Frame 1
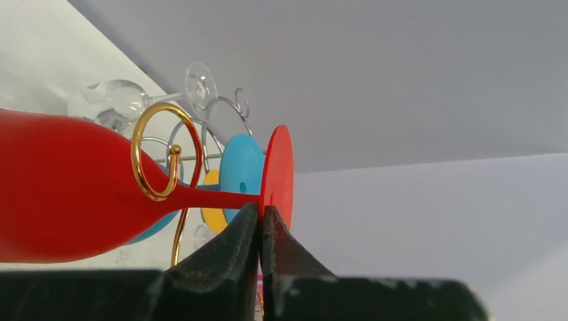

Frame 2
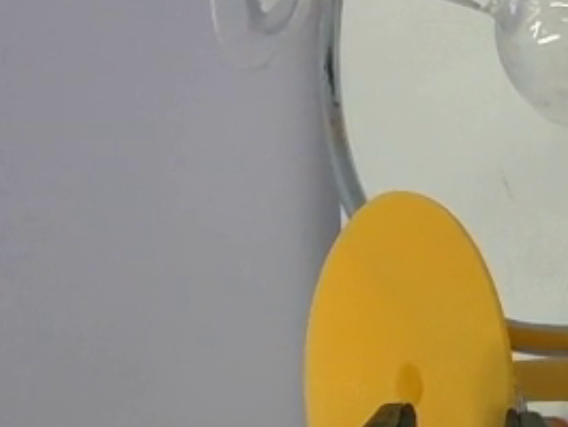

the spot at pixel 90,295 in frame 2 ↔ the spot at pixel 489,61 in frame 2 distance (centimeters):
29.6
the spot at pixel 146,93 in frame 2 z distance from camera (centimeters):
67.9
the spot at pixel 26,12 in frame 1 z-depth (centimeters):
45.5
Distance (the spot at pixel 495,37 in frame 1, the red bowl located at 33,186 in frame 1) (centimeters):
66.0
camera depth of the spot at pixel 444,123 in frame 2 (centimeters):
59.2
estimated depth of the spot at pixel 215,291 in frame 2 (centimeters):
67.6
